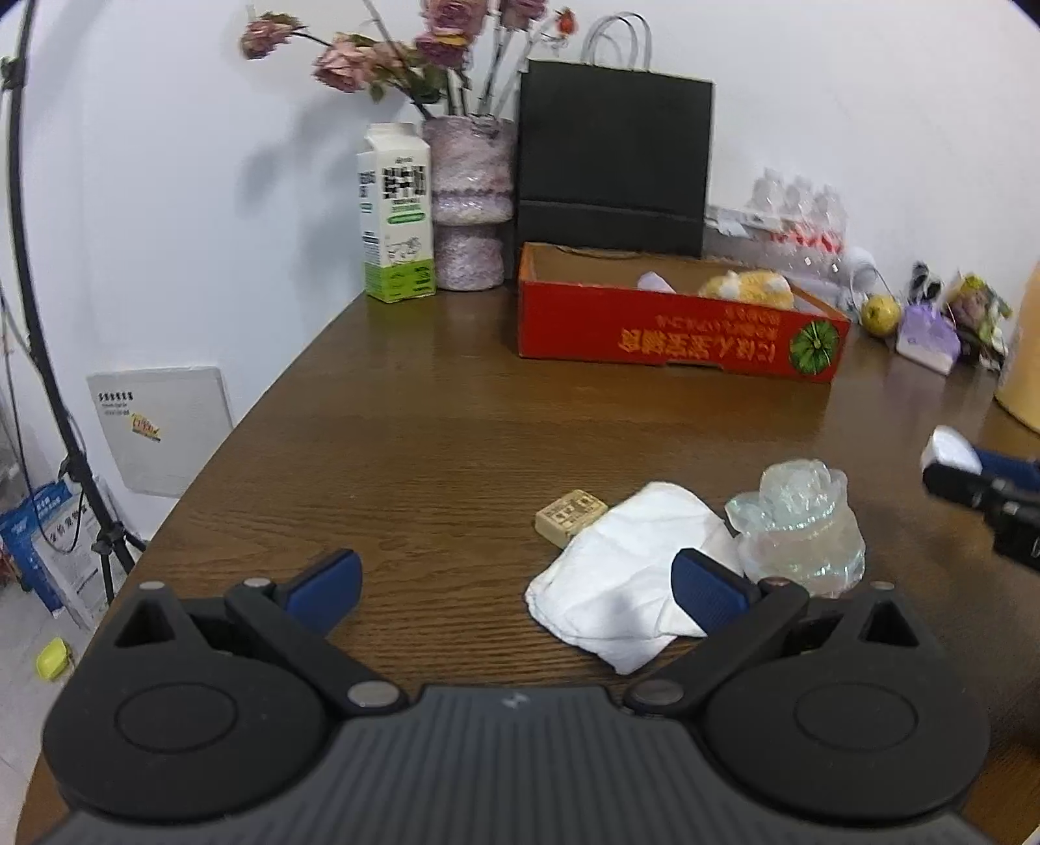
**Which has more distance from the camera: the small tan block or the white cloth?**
The small tan block.

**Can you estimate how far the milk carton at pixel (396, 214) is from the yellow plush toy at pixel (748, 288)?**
About 0.413 meters.

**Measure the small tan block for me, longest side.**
About 0.034 meters.

